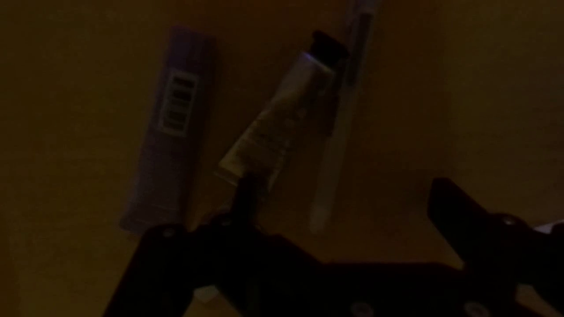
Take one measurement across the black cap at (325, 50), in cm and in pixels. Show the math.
Actual span ≈ 1.1 cm
Endpoints: (319, 61), (334, 38)
Span in the image = √((334 − 319)² + (61 − 38)²) = 27 px
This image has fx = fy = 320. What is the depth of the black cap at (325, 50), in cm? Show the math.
Depth = focal length × actual span / span in the image = 320 × 1.1 / 27 = 13.0 cm
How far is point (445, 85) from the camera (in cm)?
14.9
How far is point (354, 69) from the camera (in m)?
0.143
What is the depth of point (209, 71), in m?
0.134
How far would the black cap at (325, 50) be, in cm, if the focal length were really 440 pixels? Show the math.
Depth = focal length × actual span / span in the image = 440 × 1.1 / 27 = 17.9 cm
